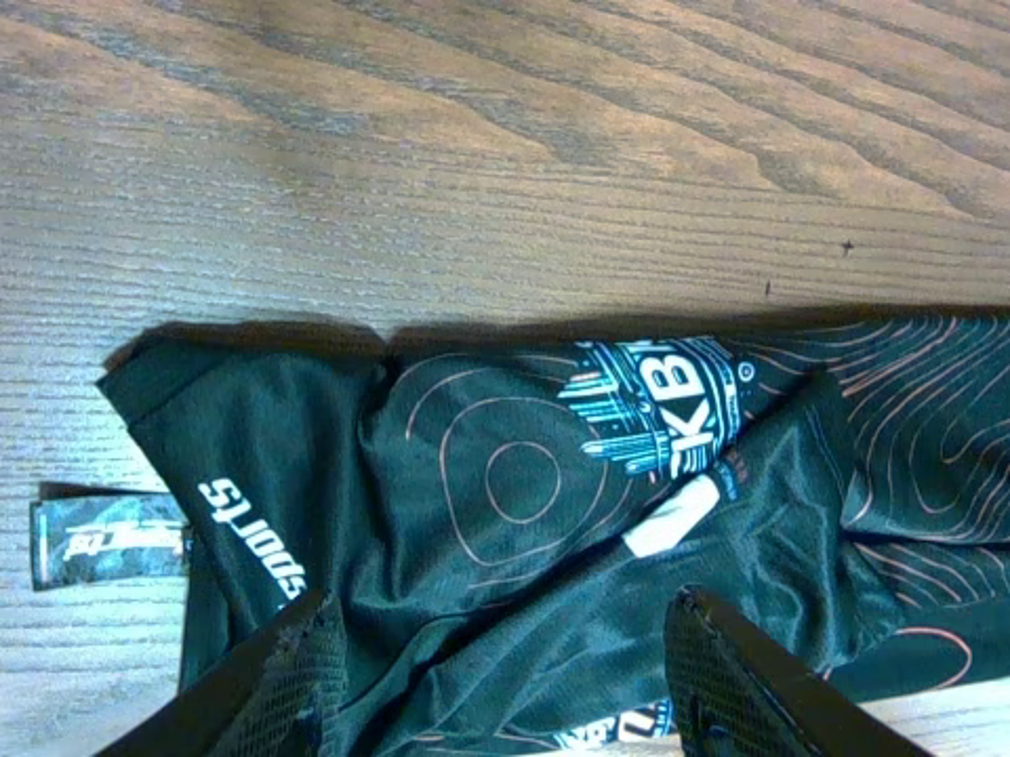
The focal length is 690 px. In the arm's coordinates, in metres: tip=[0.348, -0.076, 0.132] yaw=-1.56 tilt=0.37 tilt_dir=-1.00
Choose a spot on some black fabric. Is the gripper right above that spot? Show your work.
Black fabric: pixel (933, 453)
Spot straight below the gripper: (377, 387)
Offset right in the picture ≈ 0.237 m
Offset up in the picture ≈ -0.050 m
Picture right, in the arm's axes = (cos(yaw), sin(yaw)) = (cos(-1.56), sin(-1.56)) = (0.011, -1.000)
Picture up, in the arm's axes = (-sin(yaw), cos(yaw)) = (1.000, 0.011)
Move = offset right * picture right + offset up * picture up = 0.237 * (0.011, -1.000) + (-0.050) * (1.000, 0.011) = (-0.047, -0.238) m
Target = tip + move = (0.348, -0.076) + (-0.047, -0.238) = (0.301, -0.314) m
Length of the move = sqrt((-0.047)^2 + (-0.238)^2) = 0.243 m
Lined up (within 0.02 m)? 0.243 >= 0.02, so no
